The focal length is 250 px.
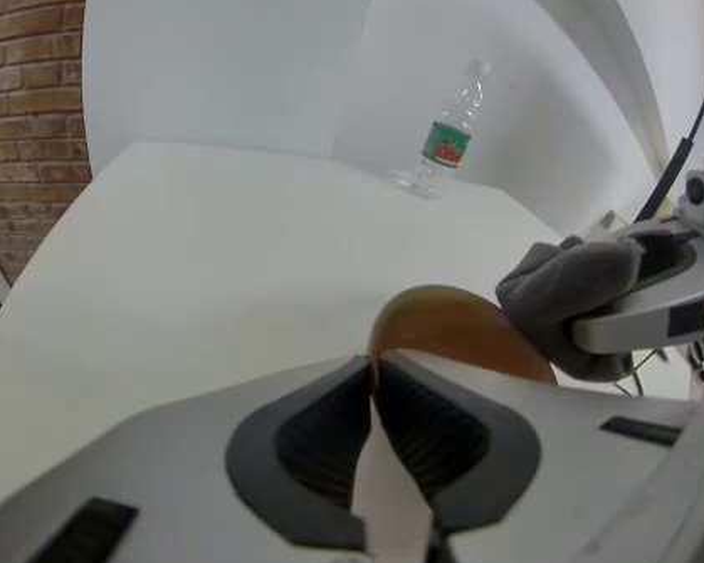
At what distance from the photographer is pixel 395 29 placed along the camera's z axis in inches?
14.16

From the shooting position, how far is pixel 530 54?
1.463ft

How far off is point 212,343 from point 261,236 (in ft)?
0.36

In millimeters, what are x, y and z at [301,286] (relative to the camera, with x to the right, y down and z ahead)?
(-39, 4, 197)

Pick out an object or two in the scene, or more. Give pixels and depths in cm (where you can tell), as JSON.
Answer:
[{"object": "cloth", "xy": [568, 284], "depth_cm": 9.9}, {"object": "clear water bottle", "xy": [446, 140]}]

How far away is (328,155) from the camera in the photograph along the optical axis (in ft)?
1.28

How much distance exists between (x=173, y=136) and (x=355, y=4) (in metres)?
0.33

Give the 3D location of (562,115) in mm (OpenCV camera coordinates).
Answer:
(784, -578, 632)

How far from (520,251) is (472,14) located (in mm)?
569

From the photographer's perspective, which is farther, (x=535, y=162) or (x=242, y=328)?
(x=535, y=162)

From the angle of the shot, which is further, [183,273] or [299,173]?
[299,173]

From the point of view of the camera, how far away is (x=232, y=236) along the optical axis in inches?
8.29

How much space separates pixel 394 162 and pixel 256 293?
0.56m

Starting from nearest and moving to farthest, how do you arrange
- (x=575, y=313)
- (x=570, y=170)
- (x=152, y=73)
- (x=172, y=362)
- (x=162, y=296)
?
(x=575, y=313), (x=172, y=362), (x=162, y=296), (x=152, y=73), (x=570, y=170)

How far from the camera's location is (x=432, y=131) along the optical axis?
320mm

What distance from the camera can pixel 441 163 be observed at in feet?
1.09

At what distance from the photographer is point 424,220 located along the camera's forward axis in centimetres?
32.9

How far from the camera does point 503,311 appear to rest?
15.0 centimetres
